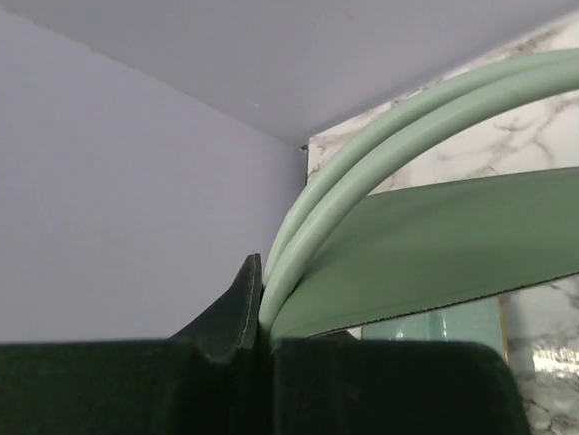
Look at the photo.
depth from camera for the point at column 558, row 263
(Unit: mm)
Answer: Roughly 68 mm.
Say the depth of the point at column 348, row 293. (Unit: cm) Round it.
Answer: Roughly 8 cm.
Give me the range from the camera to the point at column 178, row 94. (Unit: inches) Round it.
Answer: Roughly 19 in.
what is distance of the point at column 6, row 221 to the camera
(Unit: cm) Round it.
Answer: Roughly 34 cm.
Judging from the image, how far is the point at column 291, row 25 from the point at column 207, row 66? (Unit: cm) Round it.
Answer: Roughly 11 cm.
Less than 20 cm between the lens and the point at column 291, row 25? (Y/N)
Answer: N.
